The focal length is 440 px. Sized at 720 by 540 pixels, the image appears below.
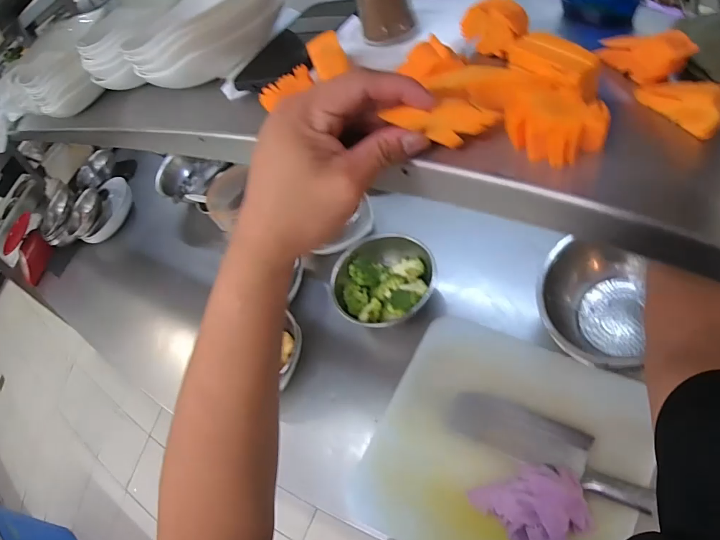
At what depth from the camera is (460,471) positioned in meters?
0.537

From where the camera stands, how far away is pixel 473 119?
0.753ft

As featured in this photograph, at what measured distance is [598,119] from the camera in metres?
0.205

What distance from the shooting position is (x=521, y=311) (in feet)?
2.281

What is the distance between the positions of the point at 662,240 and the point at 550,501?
0.387m

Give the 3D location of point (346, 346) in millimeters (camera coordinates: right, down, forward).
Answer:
(-25, 129, 754)

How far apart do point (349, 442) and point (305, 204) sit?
509mm

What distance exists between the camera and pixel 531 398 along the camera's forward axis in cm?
56.0

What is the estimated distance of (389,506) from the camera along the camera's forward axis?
56.1cm

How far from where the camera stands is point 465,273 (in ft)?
2.501

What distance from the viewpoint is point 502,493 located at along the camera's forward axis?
48.2 centimetres

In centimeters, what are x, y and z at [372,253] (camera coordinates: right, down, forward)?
(2.1, -2.9, 77.3)

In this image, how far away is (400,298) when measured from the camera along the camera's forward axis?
2.262 ft

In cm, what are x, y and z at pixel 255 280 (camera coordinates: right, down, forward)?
(-5.8, 0.5, 23.9)
